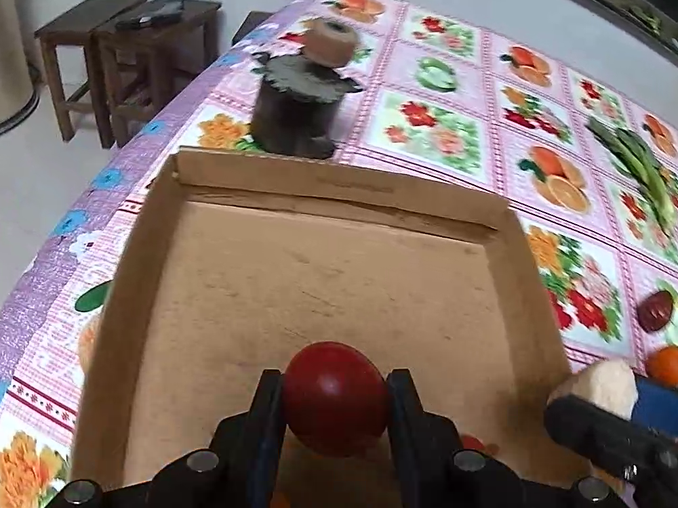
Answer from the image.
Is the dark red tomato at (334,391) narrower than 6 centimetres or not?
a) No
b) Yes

b

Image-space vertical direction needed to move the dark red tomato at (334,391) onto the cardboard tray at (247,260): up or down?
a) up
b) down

a

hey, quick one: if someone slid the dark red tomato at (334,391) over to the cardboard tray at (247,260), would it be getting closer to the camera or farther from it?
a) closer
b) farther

b

